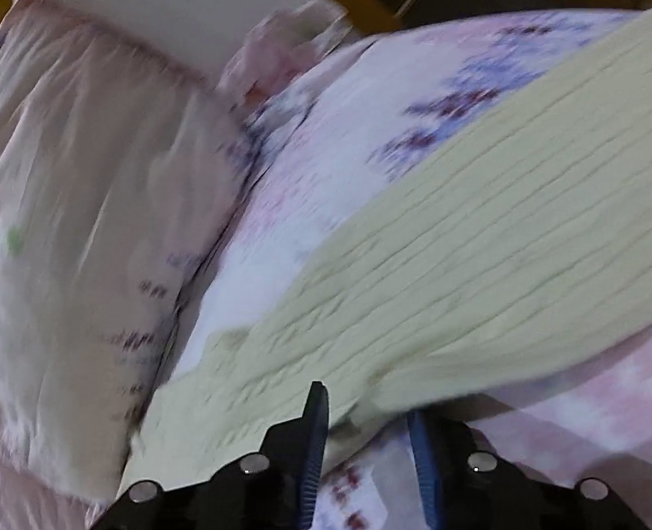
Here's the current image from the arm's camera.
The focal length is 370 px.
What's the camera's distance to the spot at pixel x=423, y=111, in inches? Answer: 7.3 in.
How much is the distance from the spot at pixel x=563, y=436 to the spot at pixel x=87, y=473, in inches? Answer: 19.6 in.
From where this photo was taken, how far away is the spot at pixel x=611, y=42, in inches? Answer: 3.7 in.
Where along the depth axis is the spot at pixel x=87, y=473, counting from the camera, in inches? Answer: 13.3 in.
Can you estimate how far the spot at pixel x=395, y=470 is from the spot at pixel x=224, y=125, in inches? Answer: 13.2 in.
